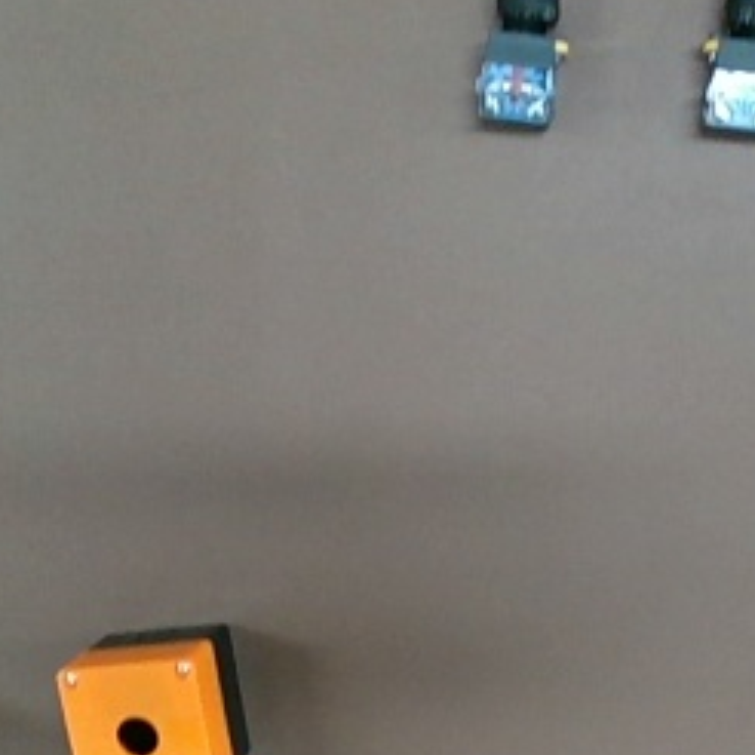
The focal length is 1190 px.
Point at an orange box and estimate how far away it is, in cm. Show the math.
Pixel: (154, 710)
Opposite edges: (69, 735), (241, 706)
Size in pixels = √((241 - 69)² + (735 - 706)²) = 174 px
Physical size ≈ 8.7 cm
Distance = focal length · physical size / size in pixels = 1190 · 8.7 / 174 = 59.5 cm
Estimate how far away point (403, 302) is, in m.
0.605
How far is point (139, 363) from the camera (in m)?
0.619
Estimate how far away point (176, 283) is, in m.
0.609
